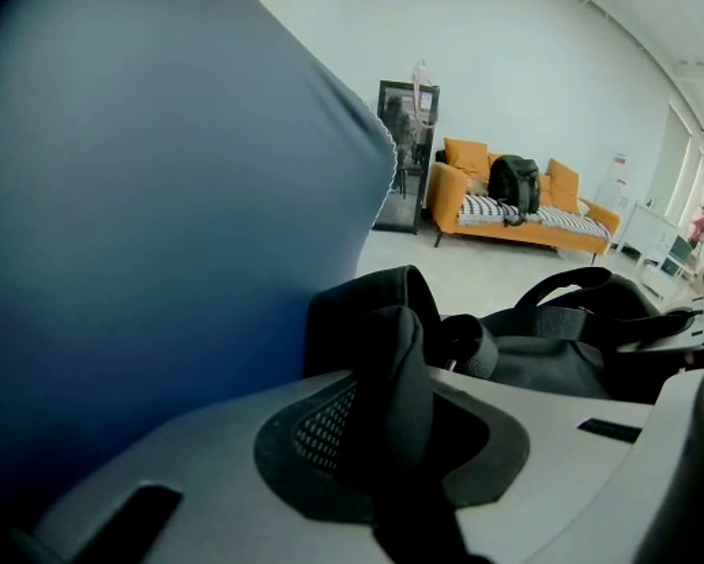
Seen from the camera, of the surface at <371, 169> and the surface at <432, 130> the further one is the surface at <432, 130>.
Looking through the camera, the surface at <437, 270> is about 113 cm away.
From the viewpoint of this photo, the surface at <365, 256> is 125 cm away.
